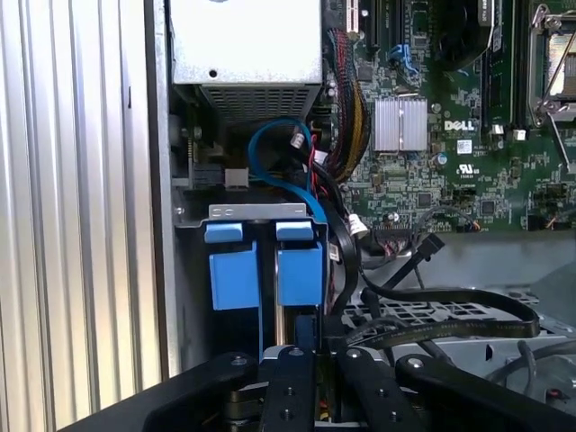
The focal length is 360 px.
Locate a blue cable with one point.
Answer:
[255,152]

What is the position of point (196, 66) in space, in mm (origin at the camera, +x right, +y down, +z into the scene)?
(-38, -63, 145)

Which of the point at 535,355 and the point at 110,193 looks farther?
the point at 110,193

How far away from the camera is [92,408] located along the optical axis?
12.37 inches

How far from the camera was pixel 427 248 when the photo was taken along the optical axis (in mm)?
281

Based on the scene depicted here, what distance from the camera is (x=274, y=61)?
147 mm

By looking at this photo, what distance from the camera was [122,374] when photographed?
31.4cm

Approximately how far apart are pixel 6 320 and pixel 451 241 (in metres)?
0.397

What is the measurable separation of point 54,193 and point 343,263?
0.842 ft

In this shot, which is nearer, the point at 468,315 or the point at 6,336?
the point at 468,315

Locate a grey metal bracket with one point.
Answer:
(256, 211)

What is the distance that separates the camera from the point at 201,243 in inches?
6.91

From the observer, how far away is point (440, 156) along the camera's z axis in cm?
29.4

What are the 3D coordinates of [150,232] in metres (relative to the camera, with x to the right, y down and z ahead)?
(-0.121, 0.011, 0.310)

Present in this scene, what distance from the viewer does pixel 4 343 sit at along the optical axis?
30.5 cm

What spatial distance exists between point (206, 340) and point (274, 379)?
14.2 cm

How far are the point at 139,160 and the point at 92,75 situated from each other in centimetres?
8.2

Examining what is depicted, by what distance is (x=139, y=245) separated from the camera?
310mm

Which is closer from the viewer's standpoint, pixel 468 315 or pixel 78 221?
pixel 468 315
